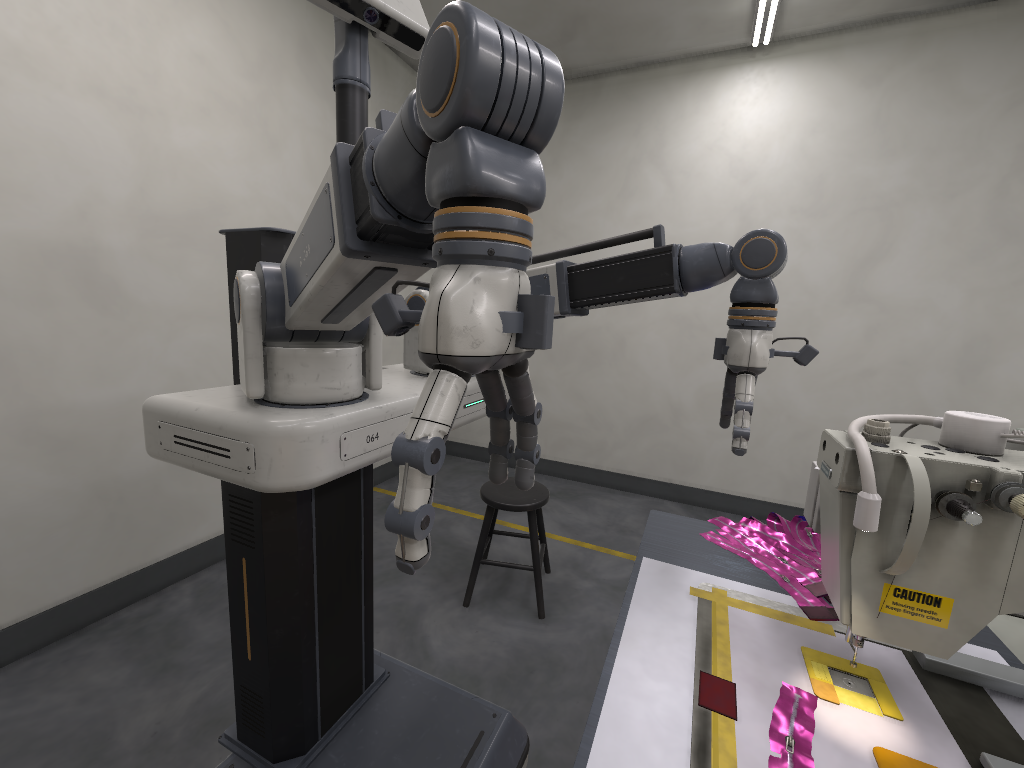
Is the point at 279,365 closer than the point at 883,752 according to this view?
No

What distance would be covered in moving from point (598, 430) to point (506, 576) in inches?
53.07

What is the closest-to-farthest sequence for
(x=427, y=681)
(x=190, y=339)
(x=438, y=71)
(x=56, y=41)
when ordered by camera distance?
1. (x=438, y=71)
2. (x=427, y=681)
3. (x=56, y=41)
4. (x=190, y=339)

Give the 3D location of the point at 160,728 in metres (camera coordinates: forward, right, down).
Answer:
(1.169, -0.966, 0.946)

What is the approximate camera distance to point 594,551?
85.35 inches

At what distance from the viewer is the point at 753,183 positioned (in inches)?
95.55

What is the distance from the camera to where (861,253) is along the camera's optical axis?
2.268 metres

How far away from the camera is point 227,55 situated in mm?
1738

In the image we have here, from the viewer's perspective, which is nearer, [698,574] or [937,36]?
[698,574]

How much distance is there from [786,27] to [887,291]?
1.466 metres

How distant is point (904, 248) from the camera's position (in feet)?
7.198

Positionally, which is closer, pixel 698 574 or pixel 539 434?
pixel 698 574

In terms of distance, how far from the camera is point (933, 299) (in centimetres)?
217.3

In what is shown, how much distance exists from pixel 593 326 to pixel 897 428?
176.0 centimetres

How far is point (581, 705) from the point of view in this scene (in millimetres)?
1301

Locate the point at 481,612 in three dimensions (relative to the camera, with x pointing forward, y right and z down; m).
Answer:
(1.685, -0.121, 0.905)

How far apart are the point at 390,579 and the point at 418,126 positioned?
196.0cm

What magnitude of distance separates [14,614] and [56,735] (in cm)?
47.2

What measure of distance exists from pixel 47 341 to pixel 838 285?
3428 mm

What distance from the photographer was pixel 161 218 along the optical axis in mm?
1594

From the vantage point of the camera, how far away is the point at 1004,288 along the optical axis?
81.17 inches

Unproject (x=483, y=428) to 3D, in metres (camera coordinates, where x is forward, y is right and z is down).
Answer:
(3.367, -0.226, 0.352)

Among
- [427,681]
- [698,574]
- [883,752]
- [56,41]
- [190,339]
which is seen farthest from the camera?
[190,339]
